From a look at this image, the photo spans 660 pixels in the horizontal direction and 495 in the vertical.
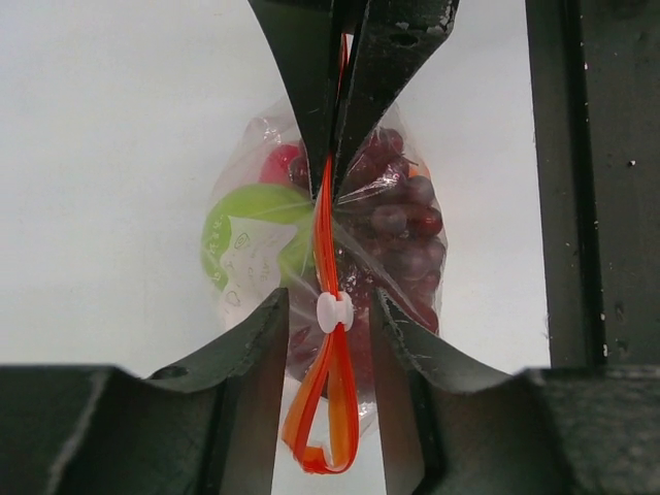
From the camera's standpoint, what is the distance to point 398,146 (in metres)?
0.230

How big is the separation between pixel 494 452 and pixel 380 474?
34.7 cm

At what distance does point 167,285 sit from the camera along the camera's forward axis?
0.381 metres

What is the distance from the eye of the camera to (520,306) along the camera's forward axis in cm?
33.5

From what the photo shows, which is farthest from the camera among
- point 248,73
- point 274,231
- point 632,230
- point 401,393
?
point 248,73

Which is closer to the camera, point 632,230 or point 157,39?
point 632,230

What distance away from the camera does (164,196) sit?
389mm

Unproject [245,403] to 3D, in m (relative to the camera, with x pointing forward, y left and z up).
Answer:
(0.074, 0.016, -0.030)

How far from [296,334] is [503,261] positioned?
0.727 ft

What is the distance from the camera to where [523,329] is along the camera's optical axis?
33.3 centimetres

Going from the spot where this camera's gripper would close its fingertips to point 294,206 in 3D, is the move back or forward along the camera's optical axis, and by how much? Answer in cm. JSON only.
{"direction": "forward", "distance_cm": 5.7}

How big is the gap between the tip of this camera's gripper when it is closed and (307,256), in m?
0.047

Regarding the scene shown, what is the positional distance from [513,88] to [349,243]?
0.249 m

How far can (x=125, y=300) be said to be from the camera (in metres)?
0.387

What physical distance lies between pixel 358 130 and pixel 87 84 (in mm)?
394

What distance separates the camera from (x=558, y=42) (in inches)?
13.83

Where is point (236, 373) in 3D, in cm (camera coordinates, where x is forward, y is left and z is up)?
(7.4, 1.8, -2.4)

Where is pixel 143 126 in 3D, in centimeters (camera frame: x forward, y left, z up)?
(40.0, 18.9, 11.9)

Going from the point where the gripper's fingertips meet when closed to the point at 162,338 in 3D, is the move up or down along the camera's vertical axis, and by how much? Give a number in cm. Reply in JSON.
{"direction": "down", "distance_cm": 7.1}

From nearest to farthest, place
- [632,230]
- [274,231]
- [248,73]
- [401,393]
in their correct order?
1. [401,393]
2. [274,231]
3. [632,230]
4. [248,73]

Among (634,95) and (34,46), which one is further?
(34,46)

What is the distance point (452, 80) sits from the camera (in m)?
0.356

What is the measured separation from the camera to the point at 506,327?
33.5 cm

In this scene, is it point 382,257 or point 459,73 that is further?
point 459,73

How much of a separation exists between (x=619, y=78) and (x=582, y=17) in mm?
63

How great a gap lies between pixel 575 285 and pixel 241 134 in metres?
0.326

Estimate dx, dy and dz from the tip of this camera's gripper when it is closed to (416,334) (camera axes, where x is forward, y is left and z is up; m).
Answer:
(-0.051, -0.022, -0.004)
